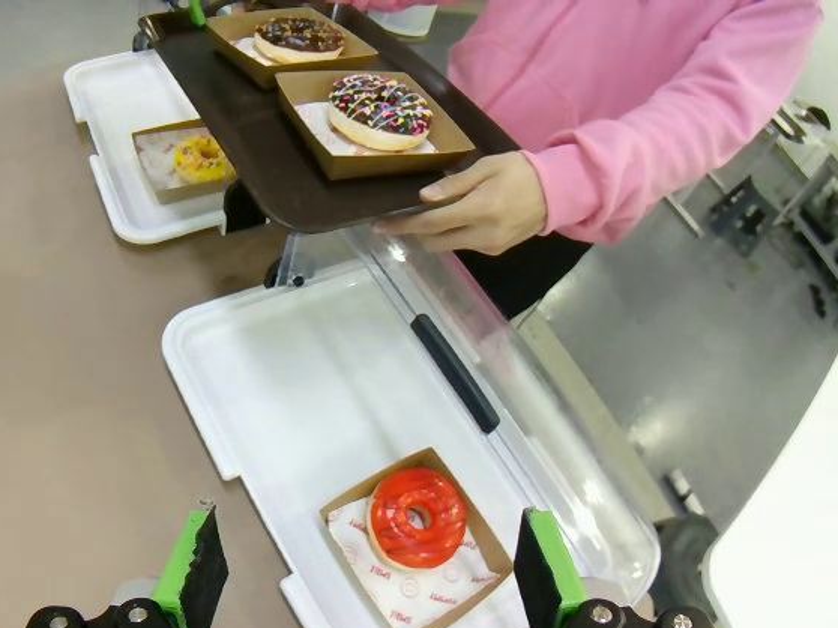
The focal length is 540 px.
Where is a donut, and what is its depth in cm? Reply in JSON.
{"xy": [406, 544], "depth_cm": 45.4}
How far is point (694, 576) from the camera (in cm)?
109.8
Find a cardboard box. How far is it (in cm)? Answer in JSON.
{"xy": [229, 29], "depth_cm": 48.0}
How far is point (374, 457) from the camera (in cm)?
52.0
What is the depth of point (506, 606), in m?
0.45
